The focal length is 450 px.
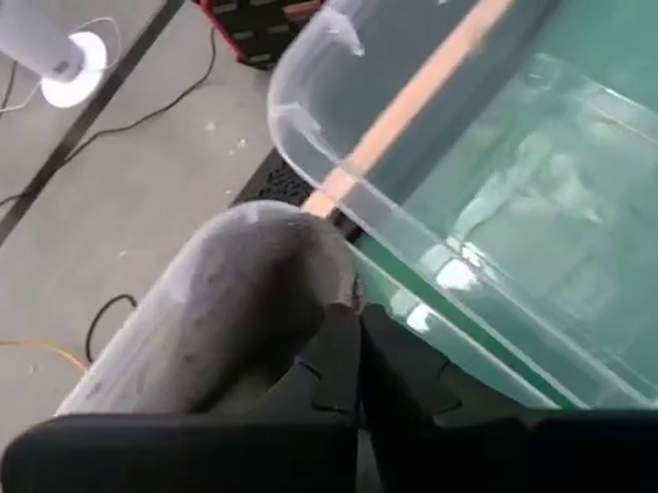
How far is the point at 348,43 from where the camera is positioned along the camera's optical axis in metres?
0.154

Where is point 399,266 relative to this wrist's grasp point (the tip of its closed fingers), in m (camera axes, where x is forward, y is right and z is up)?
(0.166, 0.037, 0.008)

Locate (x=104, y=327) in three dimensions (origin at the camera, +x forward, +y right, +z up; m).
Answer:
(1.347, -0.697, -0.253)

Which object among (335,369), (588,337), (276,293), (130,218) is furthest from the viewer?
(130,218)

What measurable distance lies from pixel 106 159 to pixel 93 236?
266 millimetres

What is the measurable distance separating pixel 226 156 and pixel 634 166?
1208mm

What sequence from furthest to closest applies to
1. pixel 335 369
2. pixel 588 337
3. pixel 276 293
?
1. pixel 588 337
2. pixel 276 293
3. pixel 335 369

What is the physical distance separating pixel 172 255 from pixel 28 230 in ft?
2.042

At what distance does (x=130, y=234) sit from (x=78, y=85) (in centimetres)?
61.6

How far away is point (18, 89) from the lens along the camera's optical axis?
5.474 feet

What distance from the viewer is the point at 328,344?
0.263 feet

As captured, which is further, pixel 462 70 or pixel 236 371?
pixel 462 70

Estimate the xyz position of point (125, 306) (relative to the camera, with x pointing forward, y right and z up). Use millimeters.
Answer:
(1341, -628, -184)

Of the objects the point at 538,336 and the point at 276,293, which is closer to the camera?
the point at 276,293

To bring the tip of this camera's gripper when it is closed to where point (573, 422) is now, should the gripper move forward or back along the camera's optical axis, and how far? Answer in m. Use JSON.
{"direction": "back", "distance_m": 0.075}

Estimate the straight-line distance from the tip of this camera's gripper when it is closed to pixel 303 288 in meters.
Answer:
0.037

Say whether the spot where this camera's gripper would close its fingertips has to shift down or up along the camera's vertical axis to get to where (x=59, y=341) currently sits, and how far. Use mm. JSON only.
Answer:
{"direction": "down", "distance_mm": 287}

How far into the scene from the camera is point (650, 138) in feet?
0.840

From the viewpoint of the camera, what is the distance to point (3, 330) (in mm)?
1466

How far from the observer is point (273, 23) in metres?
1.122

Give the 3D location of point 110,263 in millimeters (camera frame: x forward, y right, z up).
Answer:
(1389, -699, -55)

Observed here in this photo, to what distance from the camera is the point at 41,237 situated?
149.5 cm

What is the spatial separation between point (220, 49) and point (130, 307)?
865mm

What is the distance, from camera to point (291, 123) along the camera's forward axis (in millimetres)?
155

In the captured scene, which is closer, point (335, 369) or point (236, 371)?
point (335, 369)

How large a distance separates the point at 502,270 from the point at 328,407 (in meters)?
0.230

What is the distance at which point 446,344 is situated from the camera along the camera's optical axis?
0.245 metres
